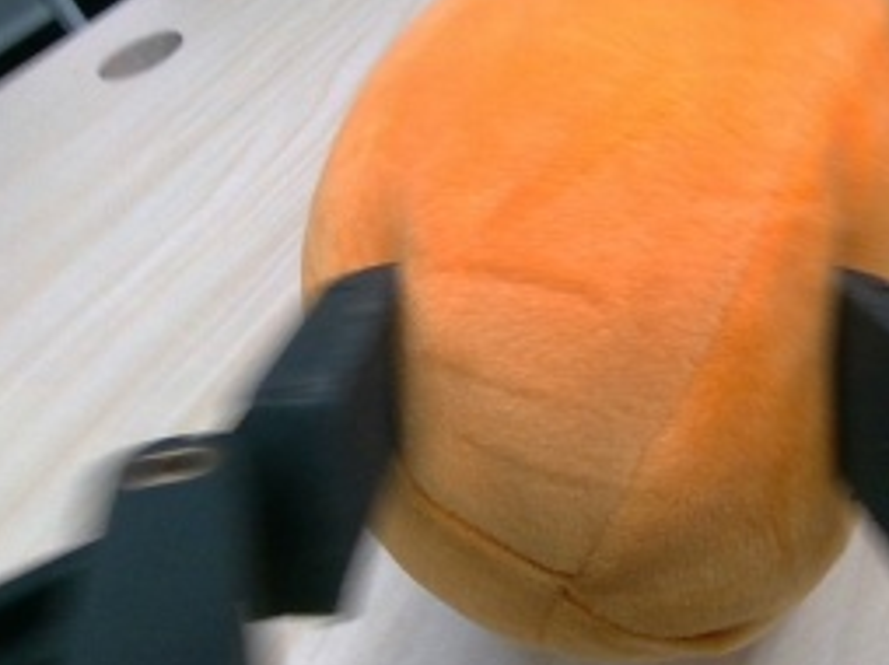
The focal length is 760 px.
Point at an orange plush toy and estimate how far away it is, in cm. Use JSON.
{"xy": [645, 138], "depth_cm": 8.5}
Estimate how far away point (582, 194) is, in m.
0.08
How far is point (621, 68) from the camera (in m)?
0.10
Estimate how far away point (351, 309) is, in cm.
8.3
